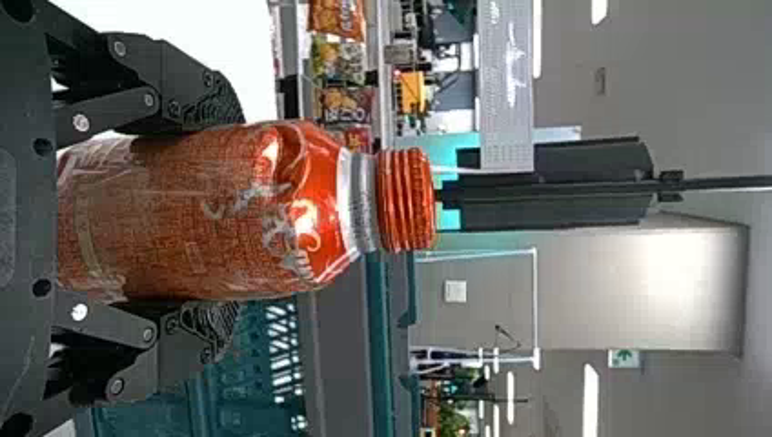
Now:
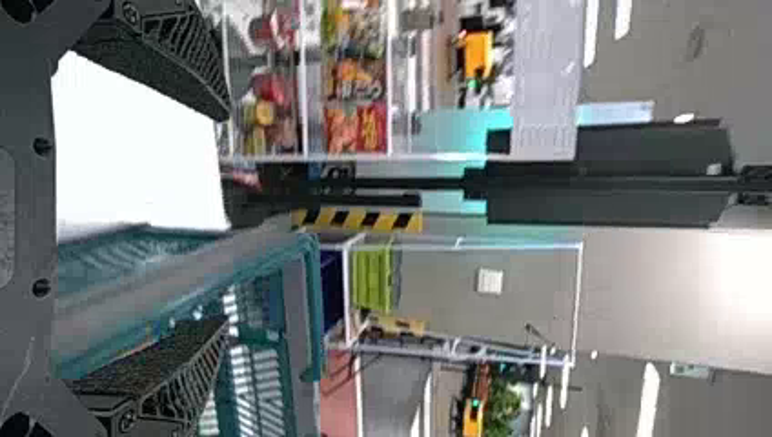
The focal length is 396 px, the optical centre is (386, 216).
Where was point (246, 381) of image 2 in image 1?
hidden
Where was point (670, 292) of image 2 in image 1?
[608, 287]
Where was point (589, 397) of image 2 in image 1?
[534, 409]
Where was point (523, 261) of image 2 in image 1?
[484, 269]
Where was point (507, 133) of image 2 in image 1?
[473, 151]
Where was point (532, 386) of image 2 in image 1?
[478, 408]
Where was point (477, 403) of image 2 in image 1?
[430, 431]
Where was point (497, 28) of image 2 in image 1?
[428, 67]
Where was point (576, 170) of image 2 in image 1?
[536, 179]
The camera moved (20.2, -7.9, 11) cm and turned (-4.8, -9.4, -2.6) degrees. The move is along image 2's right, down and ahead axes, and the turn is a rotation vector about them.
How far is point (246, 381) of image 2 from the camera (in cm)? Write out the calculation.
Match in image 1: hidden, so can't triangulate
Depth ≈ 48.7 cm
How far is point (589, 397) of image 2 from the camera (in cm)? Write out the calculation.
Match in image 1: (534, 409)
Lens distortion: small
Corrected for the turn = (534, 409) rotated by (4.8, 9.4, 2.6) degrees = (597, 390)
Parallax in x = 597 - 589 = 8 px, too small to triangulate
Depth ≈ 578.3 cm
